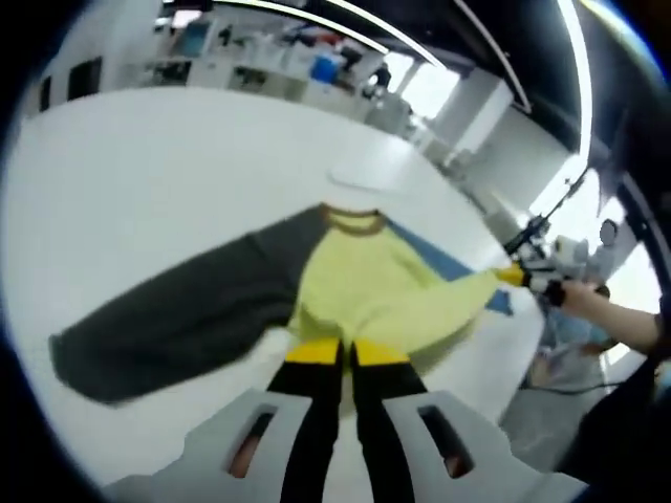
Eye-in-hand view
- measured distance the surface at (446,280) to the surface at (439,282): 0.05 m.
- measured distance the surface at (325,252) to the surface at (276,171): 0.20 m.
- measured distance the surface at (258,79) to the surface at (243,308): 4.81 m.
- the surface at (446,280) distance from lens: 0.42 m.
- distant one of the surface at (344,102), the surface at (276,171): The surface at (344,102).
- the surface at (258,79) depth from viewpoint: 3.25 m.
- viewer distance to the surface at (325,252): 0.32 m.
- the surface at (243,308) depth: 0.21 m.
